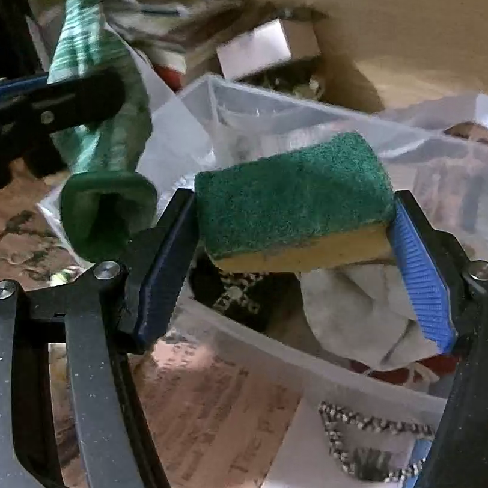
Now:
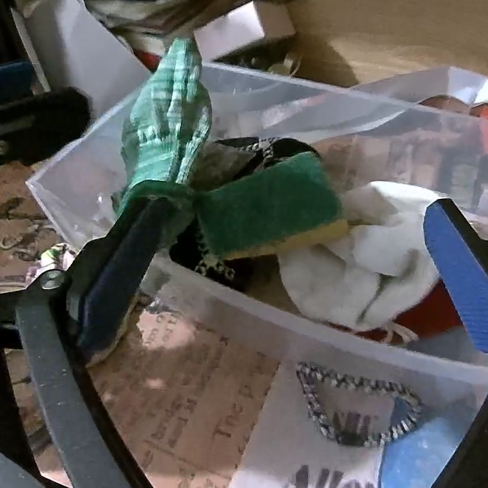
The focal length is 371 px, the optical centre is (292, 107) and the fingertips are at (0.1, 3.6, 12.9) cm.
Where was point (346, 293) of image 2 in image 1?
[372, 332]
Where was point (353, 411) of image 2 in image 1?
[374, 448]
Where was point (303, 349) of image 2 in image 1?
[327, 390]
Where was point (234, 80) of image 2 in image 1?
[257, 101]
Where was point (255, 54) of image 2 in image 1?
[280, 74]
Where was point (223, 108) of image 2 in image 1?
[245, 128]
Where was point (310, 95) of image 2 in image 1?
[335, 120]
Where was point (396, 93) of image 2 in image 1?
[423, 120]
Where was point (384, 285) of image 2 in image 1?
[410, 328]
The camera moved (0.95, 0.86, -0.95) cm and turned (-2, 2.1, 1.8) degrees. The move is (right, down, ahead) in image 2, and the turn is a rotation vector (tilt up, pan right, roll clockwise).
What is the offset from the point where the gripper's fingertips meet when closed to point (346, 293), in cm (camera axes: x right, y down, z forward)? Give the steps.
Same point in image 1: (372, 332)
Lens distortion: too large to triangulate
Estimated depth ≈ 16.5 cm
Right of the camera ≈ 2.7 cm
Down from the camera ≈ 9.2 cm
From the fingertips = (right, down, depth) − fingertips = (2.7, 9.2, 16.5) − (0.1, 3.6, 12.9) = (2.6, 5.6, 3.6) cm
Between the fingers? no
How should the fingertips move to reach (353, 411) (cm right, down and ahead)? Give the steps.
Same point in image 1: (374, 448)
Lens distortion: too large to triangulate
Estimated depth ≈ 13.6 cm
Right of the camera ≈ 3.0 cm
Down from the camera ≈ 15.1 cm
From the fingertips = (right, down, depth) − fingertips = (3.0, 15.1, 13.6) − (0.1, 3.6, 12.9) = (2.9, 11.5, 0.7) cm
Between the fingers? no
